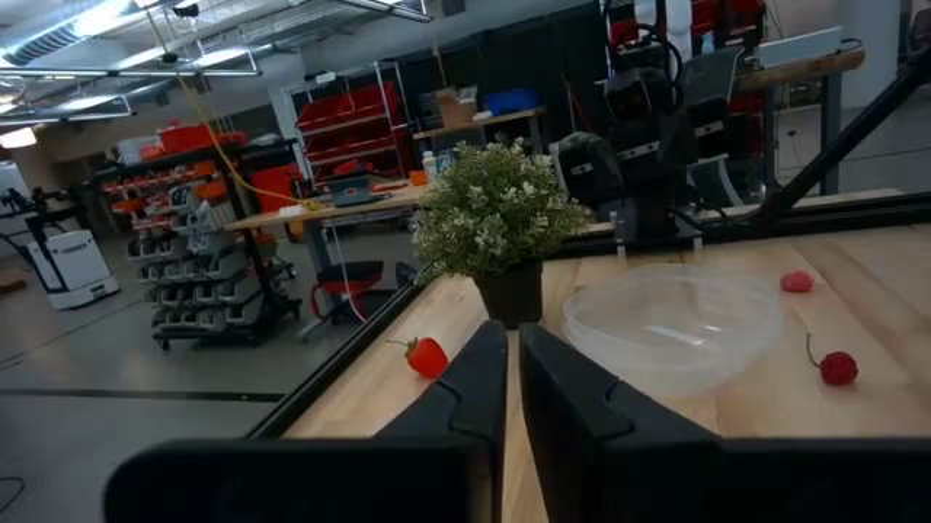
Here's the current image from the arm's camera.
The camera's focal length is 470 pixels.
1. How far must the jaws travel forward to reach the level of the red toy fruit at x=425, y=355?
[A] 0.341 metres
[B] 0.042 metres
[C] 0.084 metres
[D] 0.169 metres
[A]
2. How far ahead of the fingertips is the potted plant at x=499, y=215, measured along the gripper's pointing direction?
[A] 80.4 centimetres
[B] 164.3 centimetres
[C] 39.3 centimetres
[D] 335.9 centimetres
[C]
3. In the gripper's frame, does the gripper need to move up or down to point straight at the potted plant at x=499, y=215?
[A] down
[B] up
[A]
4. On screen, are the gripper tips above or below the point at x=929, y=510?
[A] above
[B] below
[A]
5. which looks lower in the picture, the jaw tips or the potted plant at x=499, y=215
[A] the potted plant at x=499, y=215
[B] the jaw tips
[B]
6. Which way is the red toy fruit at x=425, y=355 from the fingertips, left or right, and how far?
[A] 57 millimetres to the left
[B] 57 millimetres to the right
[A]
